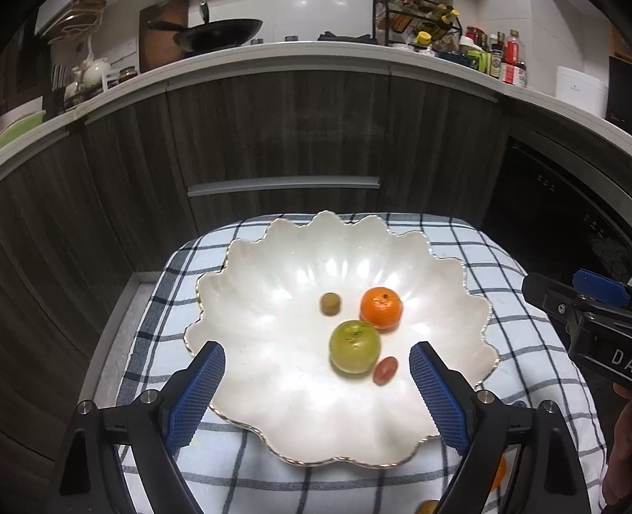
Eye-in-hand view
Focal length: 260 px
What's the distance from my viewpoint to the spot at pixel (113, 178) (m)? 0.63m
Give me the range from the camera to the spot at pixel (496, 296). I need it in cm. 29cm
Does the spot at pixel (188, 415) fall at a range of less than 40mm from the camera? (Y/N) N
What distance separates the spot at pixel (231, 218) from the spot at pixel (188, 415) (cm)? 76cm
